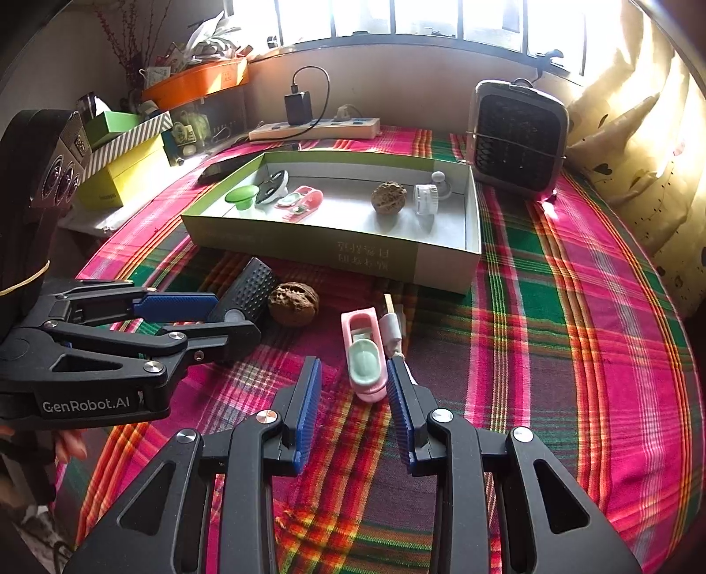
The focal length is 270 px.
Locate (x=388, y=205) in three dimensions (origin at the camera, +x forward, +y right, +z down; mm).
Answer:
(219, 31, -76)

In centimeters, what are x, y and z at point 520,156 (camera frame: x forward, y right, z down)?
(22.4, 18.3, -15.1)

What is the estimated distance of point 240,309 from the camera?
14.5 centimetres

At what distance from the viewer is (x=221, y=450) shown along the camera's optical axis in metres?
0.064

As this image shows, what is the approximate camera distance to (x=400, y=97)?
462 mm

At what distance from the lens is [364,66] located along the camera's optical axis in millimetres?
432

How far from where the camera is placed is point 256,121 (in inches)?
23.35

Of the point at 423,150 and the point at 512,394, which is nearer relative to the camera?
the point at 512,394

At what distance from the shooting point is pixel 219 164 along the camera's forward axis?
0.366m

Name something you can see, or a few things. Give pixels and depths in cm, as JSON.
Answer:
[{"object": "pink toy", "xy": [364, 353], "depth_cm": 12.1}]

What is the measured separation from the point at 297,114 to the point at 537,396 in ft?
1.792

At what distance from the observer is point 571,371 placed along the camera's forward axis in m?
0.123

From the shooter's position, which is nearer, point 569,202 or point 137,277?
point 137,277

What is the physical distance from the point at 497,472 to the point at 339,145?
17.64 inches

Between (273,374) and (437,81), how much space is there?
593mm

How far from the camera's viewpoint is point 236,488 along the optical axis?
0.156 feet

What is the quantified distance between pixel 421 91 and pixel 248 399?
606 millimetres

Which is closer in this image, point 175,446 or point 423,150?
point 175,446
